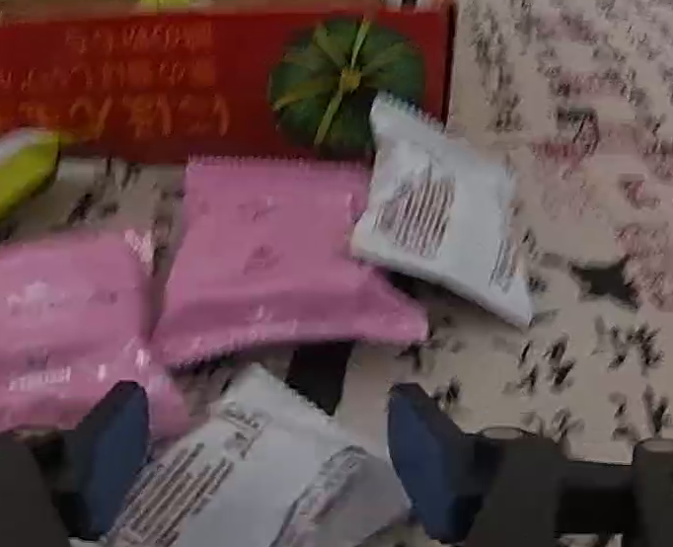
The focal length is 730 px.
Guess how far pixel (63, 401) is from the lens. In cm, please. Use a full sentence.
From the lens, pixel (63, 401) is about 17.7 centimeters away.
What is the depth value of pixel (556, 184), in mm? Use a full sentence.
Pixel (556, 184) has a depth from the camera of 288 millimeters.
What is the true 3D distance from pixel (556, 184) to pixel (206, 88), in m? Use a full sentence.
Going straight from pixel (556, 184) to pixel (206, 88) covers 0.144 meters.
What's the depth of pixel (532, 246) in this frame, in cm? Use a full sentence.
The depth of pixel (532, 246) is 25.5 centimeters.
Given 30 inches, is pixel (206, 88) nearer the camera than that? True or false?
True
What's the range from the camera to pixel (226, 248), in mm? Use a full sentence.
From where the picture was taken, pixel (226, 248) is about 222 millimeters away.
